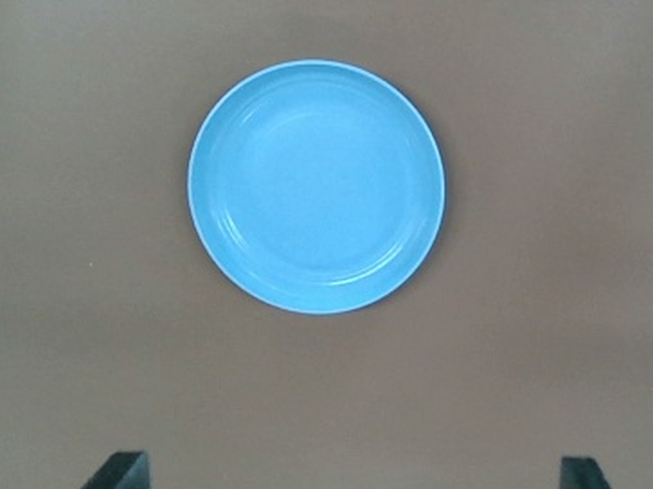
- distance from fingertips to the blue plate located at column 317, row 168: 410 millimeters.
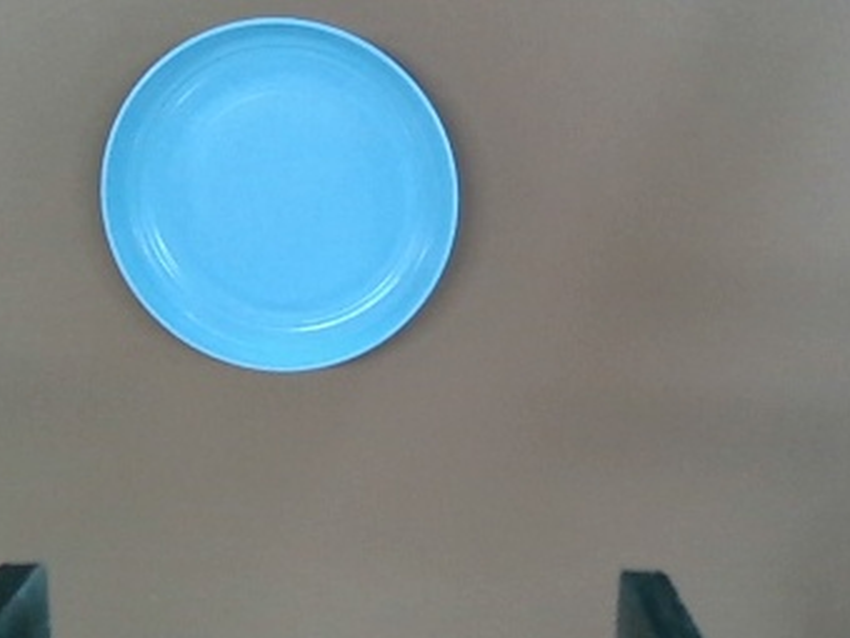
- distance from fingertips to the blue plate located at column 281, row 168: 410 millimeters.
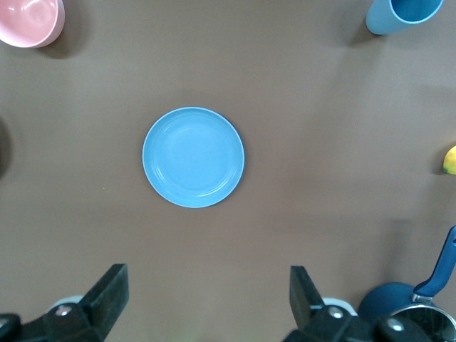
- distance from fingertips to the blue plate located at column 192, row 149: 409 millimeters.
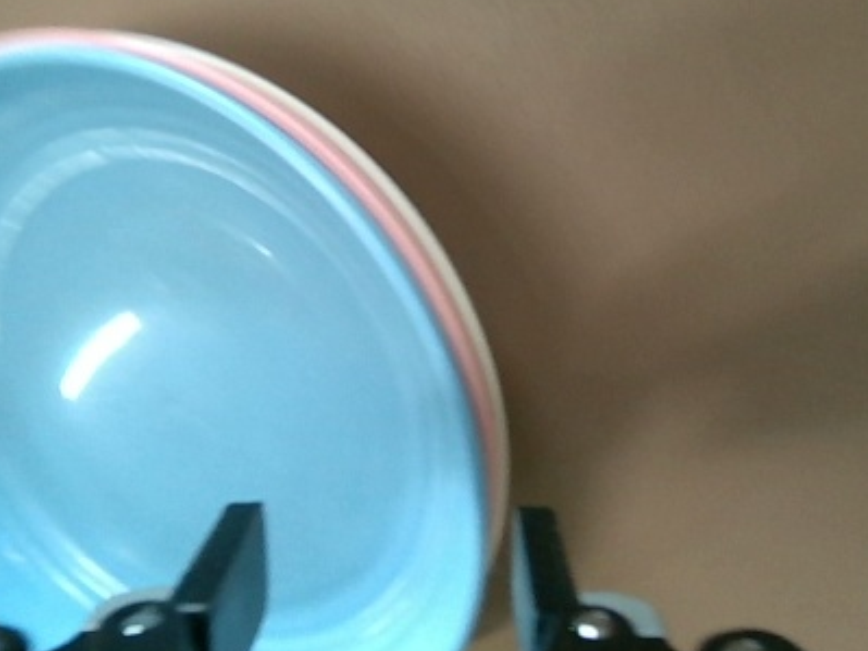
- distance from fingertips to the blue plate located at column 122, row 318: 112 millimeters.
